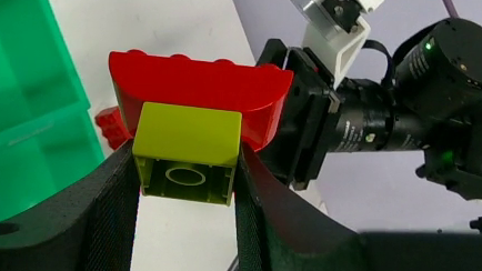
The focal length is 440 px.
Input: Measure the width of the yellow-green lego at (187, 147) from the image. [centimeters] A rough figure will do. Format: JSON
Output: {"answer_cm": 3}
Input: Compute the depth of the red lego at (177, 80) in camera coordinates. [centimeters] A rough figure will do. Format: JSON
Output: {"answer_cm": 14}
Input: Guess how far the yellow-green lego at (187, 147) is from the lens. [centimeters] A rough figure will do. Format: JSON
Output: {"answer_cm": 13}
